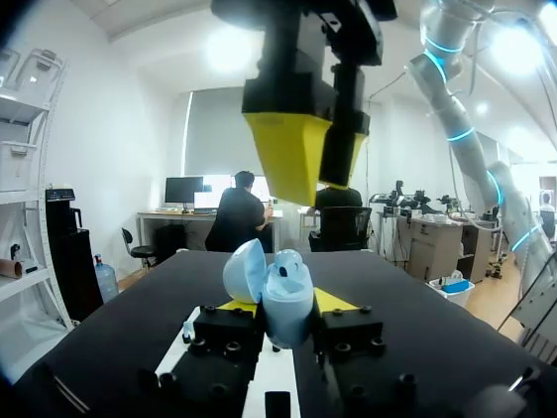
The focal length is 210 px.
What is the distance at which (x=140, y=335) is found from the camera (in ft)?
0.704

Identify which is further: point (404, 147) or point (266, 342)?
point (404, 147)

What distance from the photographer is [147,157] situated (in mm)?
2211

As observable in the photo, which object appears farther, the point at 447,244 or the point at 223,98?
the point at 223,98

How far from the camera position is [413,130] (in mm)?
2664

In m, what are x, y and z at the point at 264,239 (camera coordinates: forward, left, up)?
(1.986, 0.139, -0.294)

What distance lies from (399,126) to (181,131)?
3308 mm

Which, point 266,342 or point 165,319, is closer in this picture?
point 266,342

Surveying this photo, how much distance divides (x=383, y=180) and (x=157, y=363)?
3161mm

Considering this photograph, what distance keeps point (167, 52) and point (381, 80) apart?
2695mm

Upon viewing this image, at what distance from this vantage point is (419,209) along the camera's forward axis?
1739 millimetres

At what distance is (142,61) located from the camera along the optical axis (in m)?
1.550

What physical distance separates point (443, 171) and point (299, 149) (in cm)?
382.9

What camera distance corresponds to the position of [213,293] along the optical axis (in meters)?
0.387

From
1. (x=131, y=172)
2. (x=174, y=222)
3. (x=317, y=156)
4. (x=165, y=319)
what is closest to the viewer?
(x=317, y=156)

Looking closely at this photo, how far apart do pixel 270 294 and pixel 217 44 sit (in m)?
2.416

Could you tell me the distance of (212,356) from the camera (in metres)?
0.061

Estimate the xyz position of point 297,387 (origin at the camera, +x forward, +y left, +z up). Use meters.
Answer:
(0.158, -0.018, -0.186)

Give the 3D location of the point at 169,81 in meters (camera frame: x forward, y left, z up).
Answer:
(2.192, 1.508, 1.738)

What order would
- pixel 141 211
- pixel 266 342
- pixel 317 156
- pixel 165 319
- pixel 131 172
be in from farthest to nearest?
pixel 141 211
pixel 131 172
pixel 165 319
pixel 266 342
pixel 317 156

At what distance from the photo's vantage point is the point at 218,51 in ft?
5.696

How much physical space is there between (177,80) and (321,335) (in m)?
3.129

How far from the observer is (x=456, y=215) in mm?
1506
